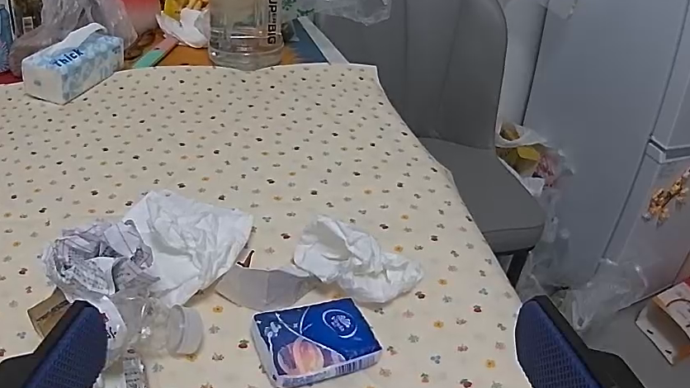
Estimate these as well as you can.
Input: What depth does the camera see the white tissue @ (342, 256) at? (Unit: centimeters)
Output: about 38.4 cm
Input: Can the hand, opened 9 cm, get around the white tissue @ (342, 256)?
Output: yep
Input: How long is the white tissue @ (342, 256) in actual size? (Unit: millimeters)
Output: about 92 mm
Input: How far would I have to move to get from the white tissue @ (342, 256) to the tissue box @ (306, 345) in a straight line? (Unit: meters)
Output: about 0.086 m
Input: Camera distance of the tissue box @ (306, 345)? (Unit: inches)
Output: about 12.5 in
